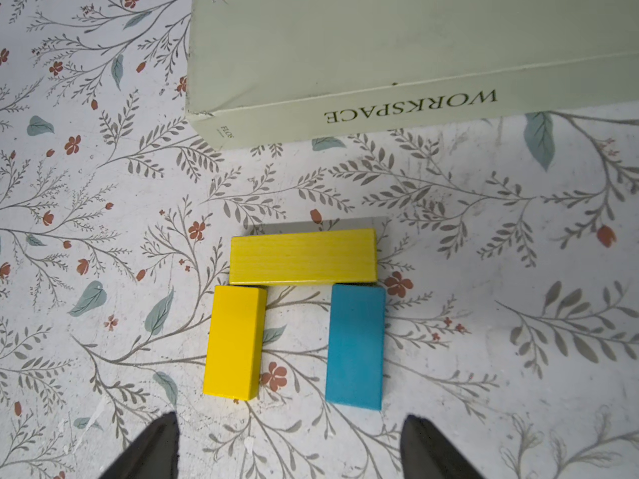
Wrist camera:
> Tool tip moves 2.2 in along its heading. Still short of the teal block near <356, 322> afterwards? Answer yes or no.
yes
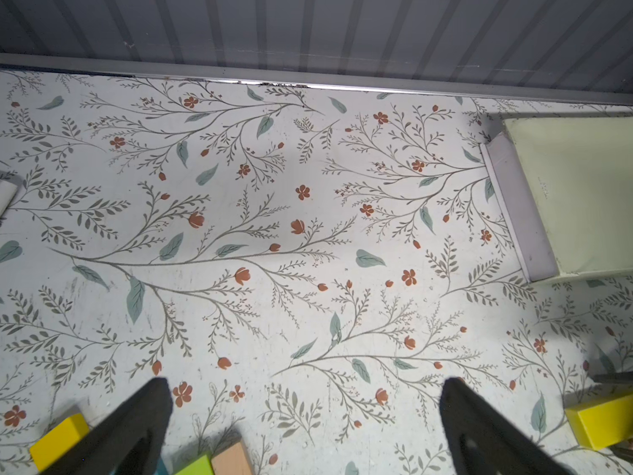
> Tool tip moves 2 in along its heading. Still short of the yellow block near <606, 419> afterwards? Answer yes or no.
yes
